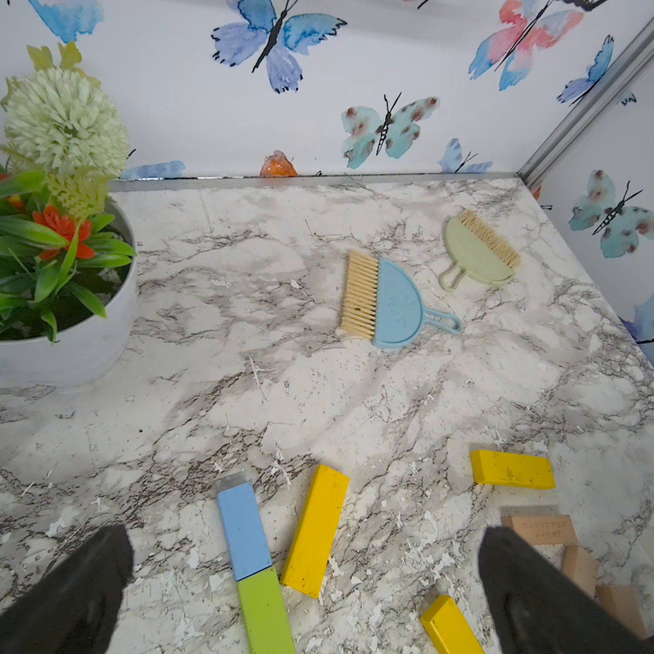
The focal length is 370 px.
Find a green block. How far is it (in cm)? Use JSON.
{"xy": [266, 616], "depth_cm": 26.6}
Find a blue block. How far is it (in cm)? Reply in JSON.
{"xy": [244, 530], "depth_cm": 28.7}
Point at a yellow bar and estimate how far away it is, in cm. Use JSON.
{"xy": [320, 519], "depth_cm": 30.5}
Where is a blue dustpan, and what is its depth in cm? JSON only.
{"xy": [404, 314], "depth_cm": 44.5}
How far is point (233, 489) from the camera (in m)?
0.298
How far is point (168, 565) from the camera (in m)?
0.276
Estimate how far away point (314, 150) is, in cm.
51.3
